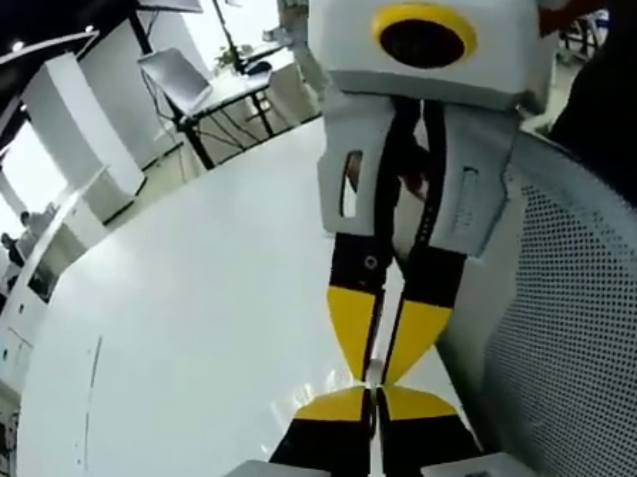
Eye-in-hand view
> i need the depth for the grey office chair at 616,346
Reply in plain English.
Maybe 11.0 centimetres.
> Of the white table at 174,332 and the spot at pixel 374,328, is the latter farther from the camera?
no
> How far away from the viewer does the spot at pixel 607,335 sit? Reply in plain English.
Close to 11.7 centimetres.
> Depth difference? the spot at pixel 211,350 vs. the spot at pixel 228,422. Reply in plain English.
7.7 centimetres farther.
